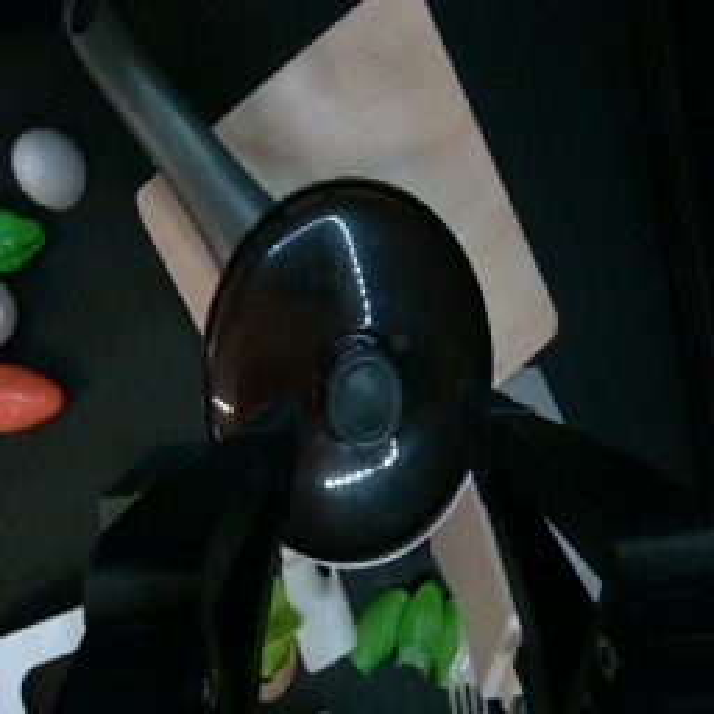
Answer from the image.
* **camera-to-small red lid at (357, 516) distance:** No small red lid in view
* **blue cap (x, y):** Blue cap not found
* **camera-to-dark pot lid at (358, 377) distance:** 14 centimetres
